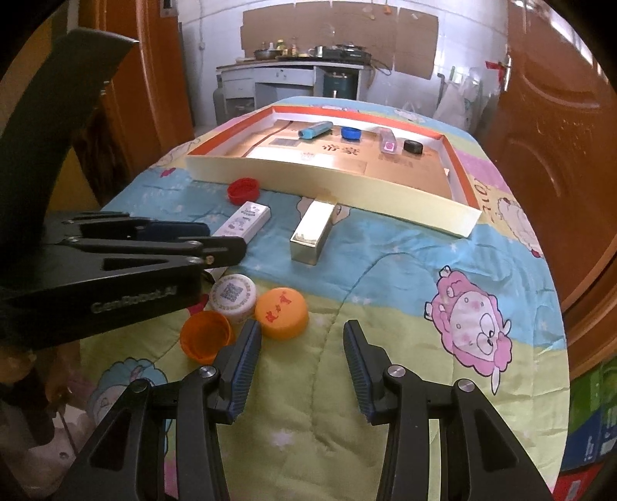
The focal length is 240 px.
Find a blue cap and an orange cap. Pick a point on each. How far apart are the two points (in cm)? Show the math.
Blue cap: at (348, 133), depth ≈ 30.5 cm
Orange cap: at (281, 312), depth ≈ 12.5 cm
Difference across the image ≈ 22.9 cm
Depth difference = 30.5 - 12.5 = 18.0 cm
Straight-line distance = √(difference across the image² + depth difference²) = √(22.9² + 18.0²) = 29.1 cm
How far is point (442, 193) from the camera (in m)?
0.22
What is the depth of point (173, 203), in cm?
21.4
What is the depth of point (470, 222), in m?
0.17
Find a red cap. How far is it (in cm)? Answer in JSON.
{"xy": [243, 190], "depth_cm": 21.0}
